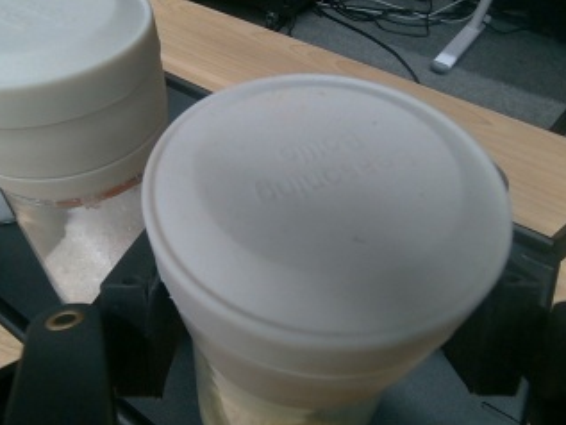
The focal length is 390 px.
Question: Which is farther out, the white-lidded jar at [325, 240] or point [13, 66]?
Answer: point [13, 66]

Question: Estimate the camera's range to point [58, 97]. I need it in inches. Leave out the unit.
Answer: 3.3

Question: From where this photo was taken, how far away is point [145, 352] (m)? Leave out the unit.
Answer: 0.071

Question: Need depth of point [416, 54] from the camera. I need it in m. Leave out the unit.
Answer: 1.727

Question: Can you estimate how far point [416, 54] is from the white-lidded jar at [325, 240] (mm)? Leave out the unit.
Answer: 1900

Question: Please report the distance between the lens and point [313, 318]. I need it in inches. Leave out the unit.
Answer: 2.0

